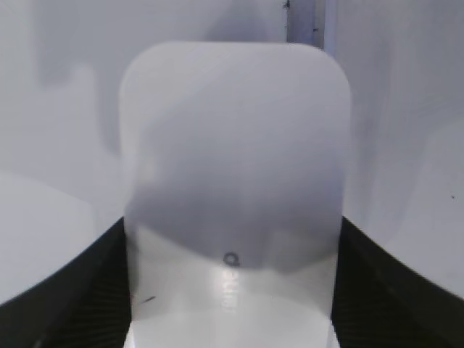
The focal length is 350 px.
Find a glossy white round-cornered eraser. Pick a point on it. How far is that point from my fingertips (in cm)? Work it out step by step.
Where the fingertips would meet: pixel (230, 235), depth ≈ 12.1 cm
Glossy white round-cornered eraser: pixel (235, 128), depth ≈ 9.7 cm
Forward = object depth − fingertip depth = 9.7 − 12.1 = -2.4 cm
Right of the fingertips ≈ 0.2 cm
Down from the fingertips ≈ -3.4 cm
Total distance = √(forward² + right² + down²) = √((-2.4)² + 0.2² + (-3.4)²) = 4.2 cm
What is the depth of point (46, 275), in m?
0.151
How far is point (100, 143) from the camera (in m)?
0.142
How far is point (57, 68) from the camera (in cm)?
13.5
